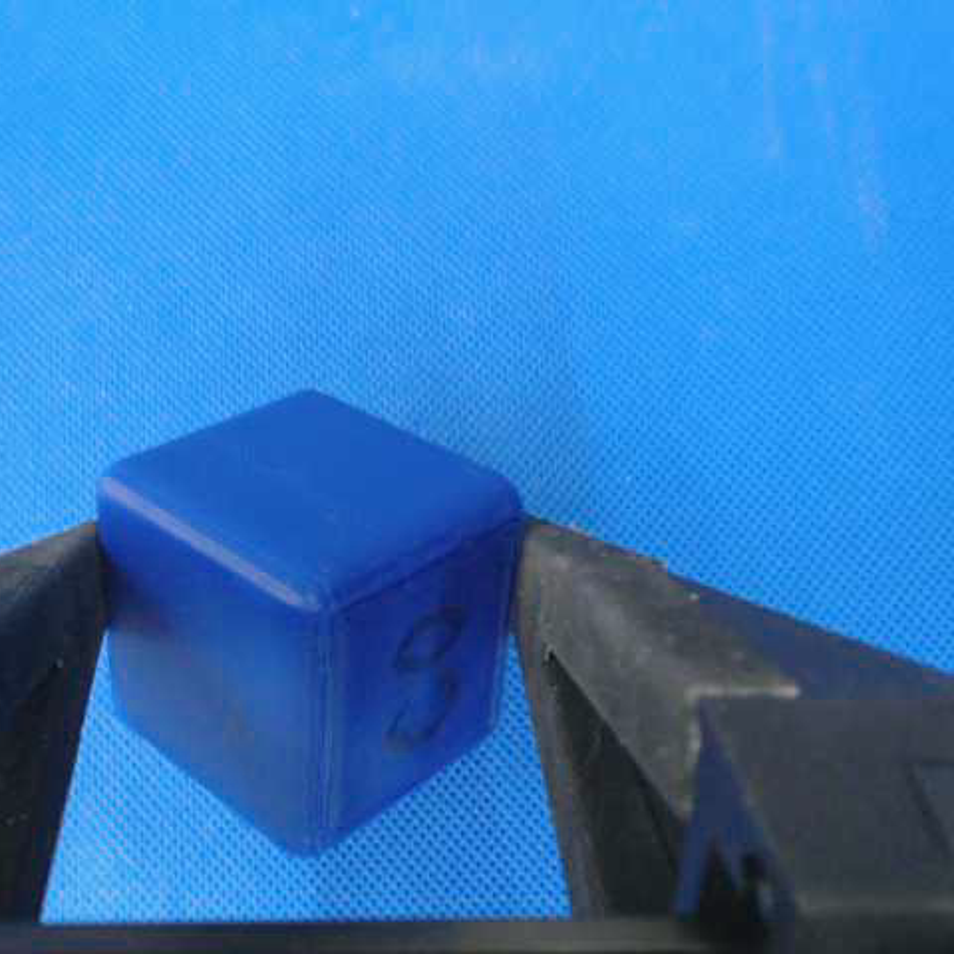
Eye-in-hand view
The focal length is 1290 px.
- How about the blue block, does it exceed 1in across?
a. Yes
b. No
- a. Yes
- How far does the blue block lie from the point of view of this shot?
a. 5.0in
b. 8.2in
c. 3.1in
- a. 5.0in
